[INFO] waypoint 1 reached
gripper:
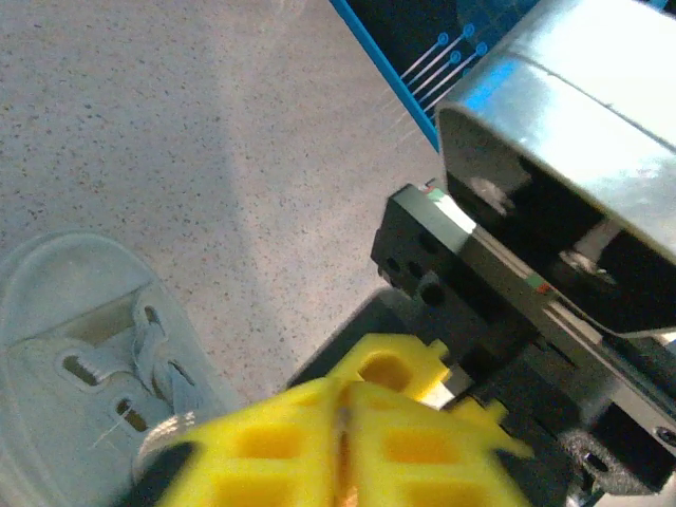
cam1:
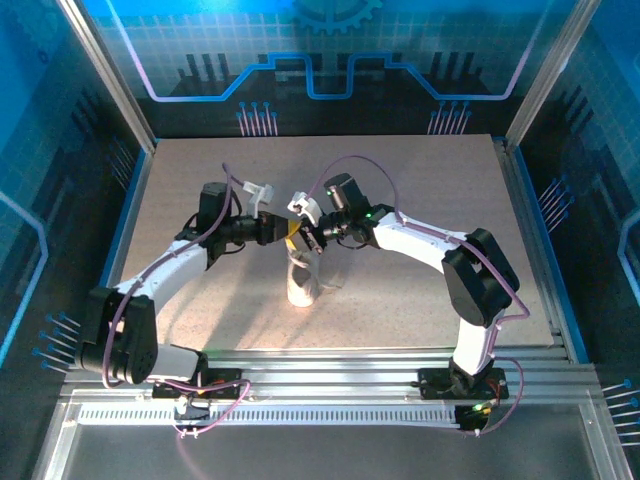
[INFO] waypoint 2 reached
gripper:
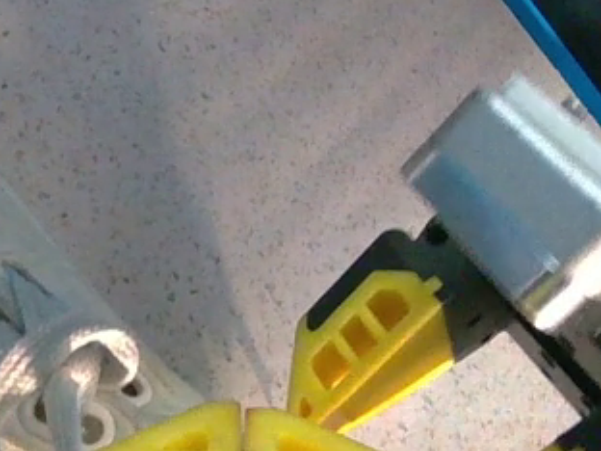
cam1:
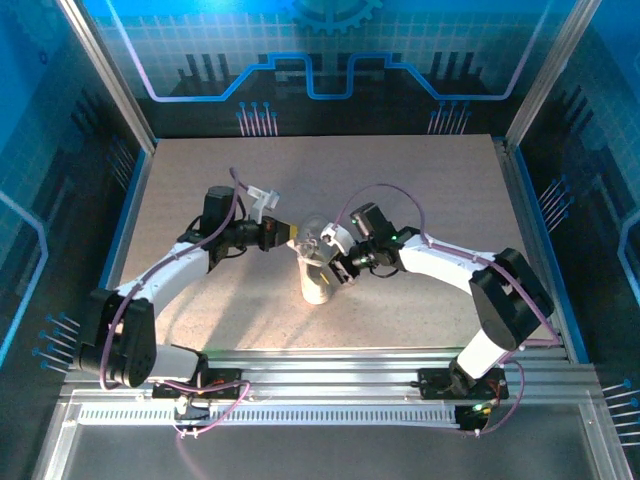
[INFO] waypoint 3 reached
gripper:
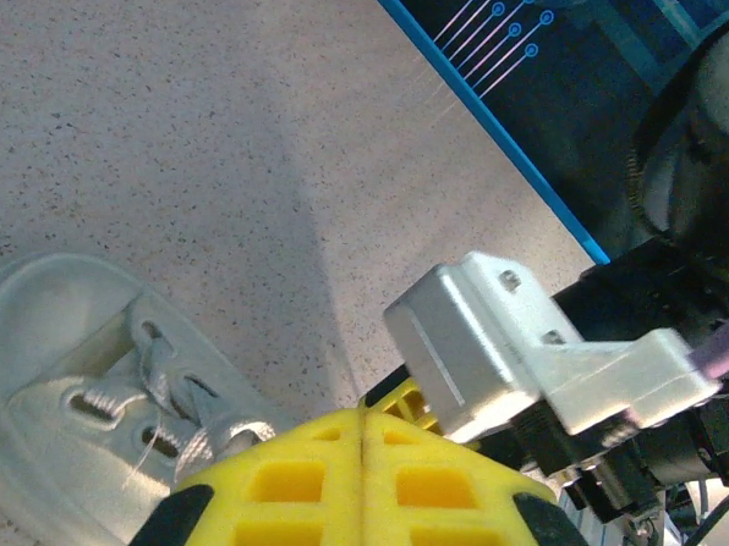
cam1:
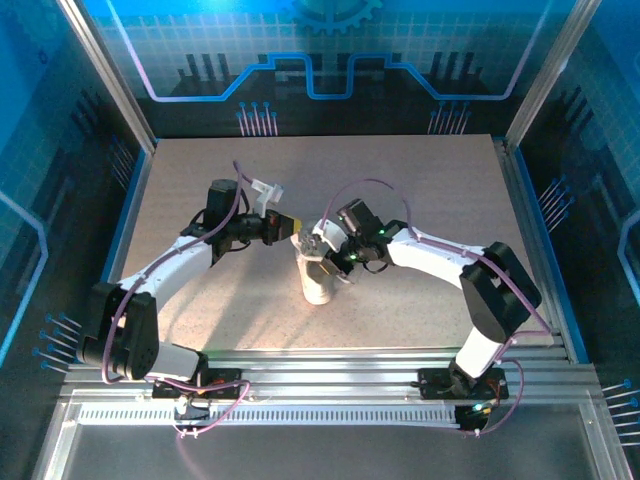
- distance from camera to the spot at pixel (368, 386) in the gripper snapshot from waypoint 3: 333mm
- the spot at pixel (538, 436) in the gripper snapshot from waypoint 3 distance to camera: 110mm
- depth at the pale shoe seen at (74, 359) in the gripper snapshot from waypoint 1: 175mm
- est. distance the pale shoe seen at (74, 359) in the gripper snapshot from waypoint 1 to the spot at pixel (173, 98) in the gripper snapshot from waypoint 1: 252mm
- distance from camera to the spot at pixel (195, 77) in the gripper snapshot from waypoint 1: 380mm
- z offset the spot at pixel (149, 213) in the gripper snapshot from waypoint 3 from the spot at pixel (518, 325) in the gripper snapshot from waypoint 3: 178mm
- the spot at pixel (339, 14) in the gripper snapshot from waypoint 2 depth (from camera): 481mm
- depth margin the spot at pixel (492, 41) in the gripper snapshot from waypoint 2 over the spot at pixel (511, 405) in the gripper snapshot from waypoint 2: 188mm
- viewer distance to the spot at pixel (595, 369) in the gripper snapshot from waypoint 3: 104mm
